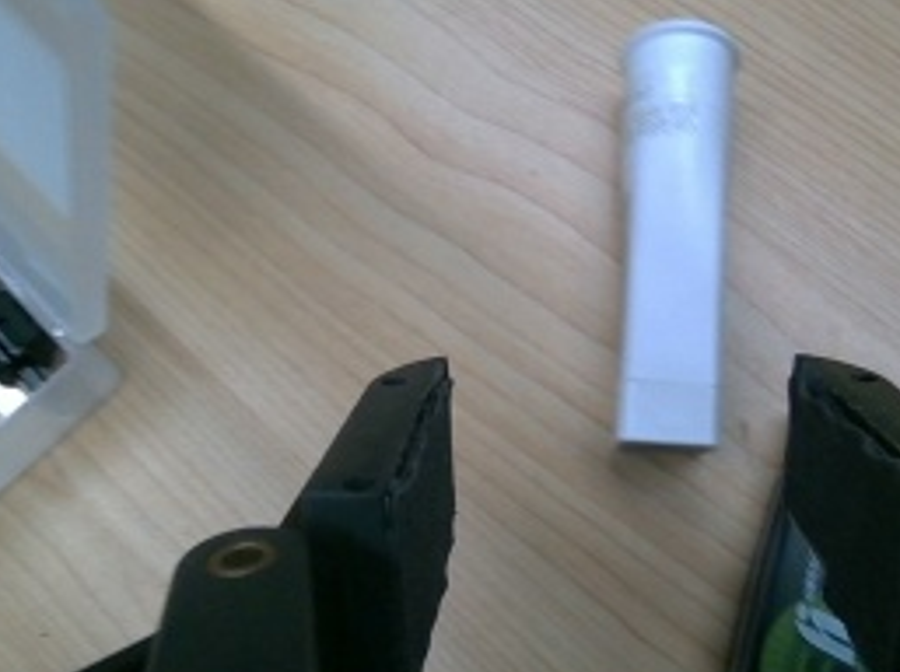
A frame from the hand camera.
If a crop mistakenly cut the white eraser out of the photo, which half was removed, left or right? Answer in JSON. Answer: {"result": "right"}
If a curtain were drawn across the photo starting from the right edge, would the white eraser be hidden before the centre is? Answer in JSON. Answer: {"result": "yes"}
